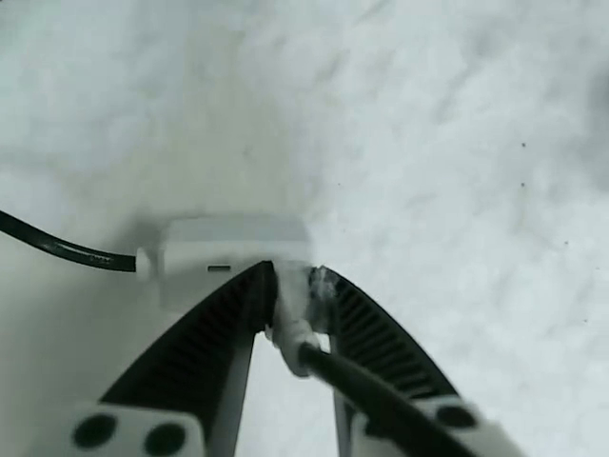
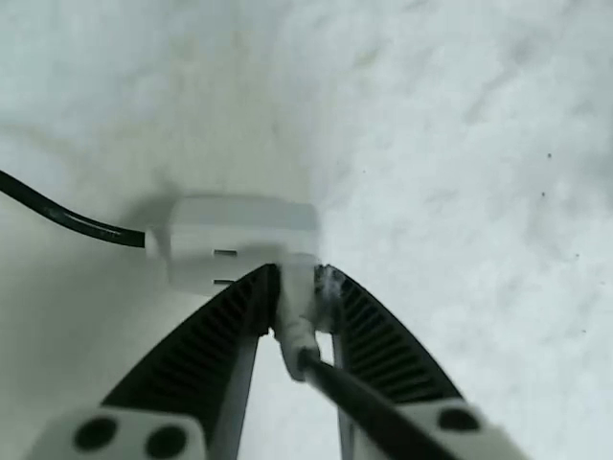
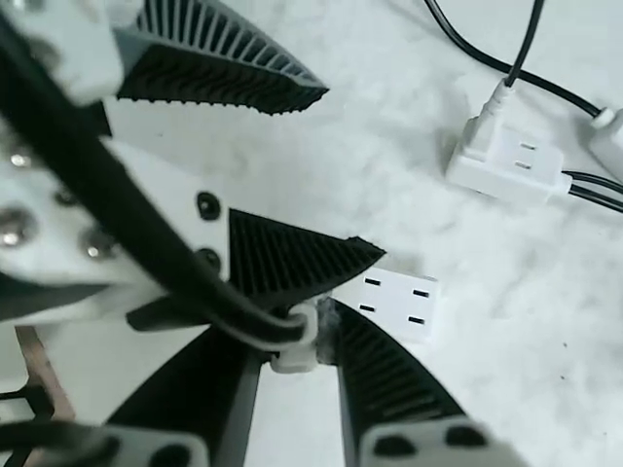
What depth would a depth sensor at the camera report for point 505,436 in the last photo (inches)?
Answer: I'd say 7.8 inches.
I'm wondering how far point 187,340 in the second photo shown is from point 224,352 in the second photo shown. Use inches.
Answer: It comes to 0.4 inches.
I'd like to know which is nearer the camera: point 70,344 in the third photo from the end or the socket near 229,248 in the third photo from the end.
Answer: It's the socket near 229,248 in the third photo from the end.
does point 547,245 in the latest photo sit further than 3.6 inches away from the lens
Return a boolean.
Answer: true
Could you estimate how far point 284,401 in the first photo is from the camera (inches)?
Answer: About 7.4 inches from the camera.
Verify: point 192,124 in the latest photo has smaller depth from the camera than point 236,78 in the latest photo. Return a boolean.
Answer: false
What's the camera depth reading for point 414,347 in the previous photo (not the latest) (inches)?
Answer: Point 414,347 in the previous photo (not the latest) sits about 3.9 inches away.
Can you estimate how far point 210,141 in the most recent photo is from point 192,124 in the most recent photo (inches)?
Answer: 0.5 inches or so.
